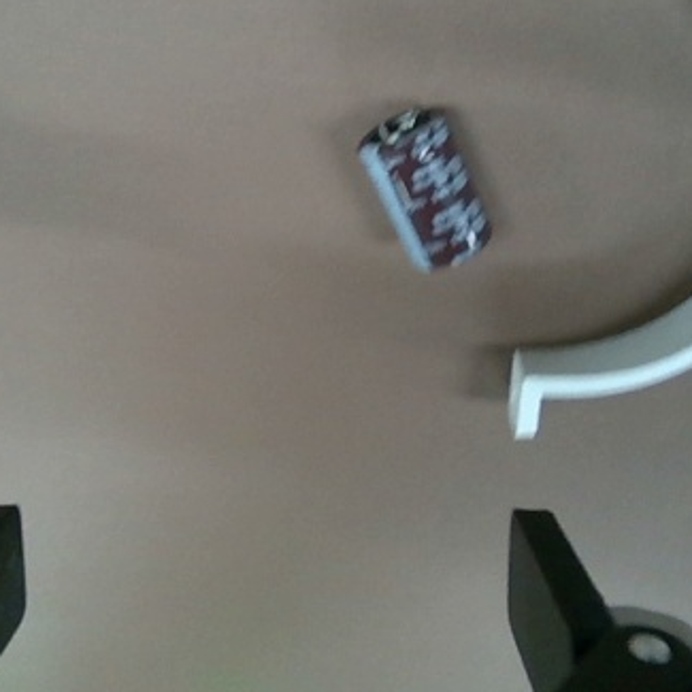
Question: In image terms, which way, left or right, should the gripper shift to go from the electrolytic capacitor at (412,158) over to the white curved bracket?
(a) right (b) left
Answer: (a) right

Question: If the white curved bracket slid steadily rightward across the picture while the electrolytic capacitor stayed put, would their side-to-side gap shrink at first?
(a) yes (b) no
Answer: (b) no

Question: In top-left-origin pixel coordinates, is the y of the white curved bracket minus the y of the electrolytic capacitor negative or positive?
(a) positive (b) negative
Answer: (a) positive

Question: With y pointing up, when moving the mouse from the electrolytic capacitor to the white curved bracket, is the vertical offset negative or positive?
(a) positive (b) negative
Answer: (b) negative

